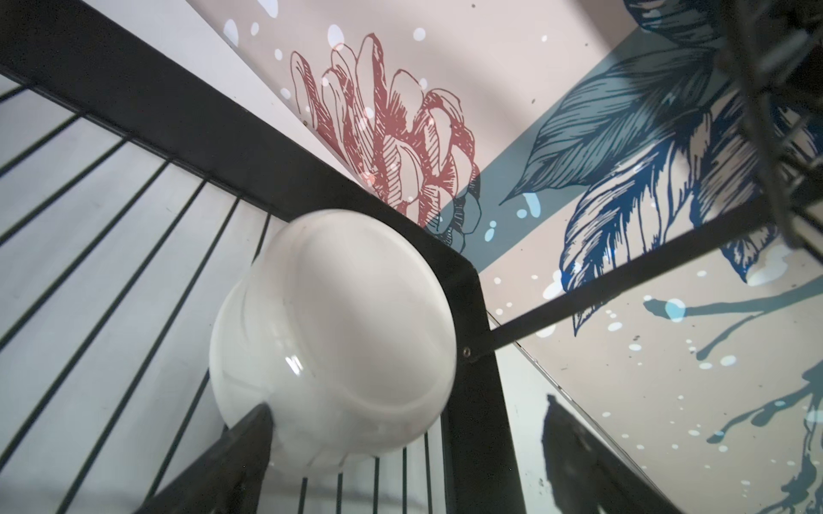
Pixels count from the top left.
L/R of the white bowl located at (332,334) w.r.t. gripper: left
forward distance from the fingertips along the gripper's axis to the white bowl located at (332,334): 2 cm
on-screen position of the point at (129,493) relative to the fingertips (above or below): below
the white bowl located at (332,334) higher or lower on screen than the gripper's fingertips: higher
